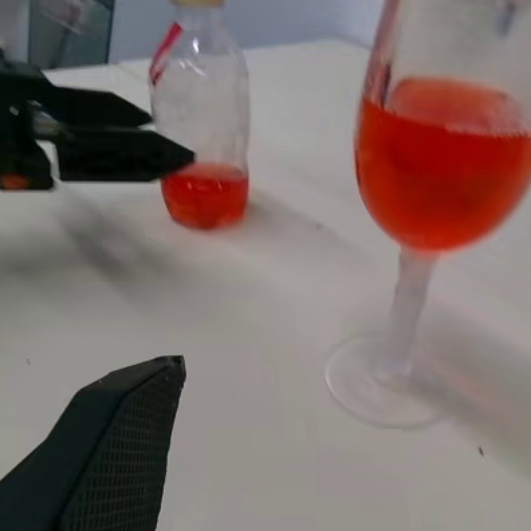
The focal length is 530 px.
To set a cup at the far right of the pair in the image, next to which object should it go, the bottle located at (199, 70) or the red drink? the red drink
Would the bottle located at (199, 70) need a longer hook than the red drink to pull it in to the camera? yes
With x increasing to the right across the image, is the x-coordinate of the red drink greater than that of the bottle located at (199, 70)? yes
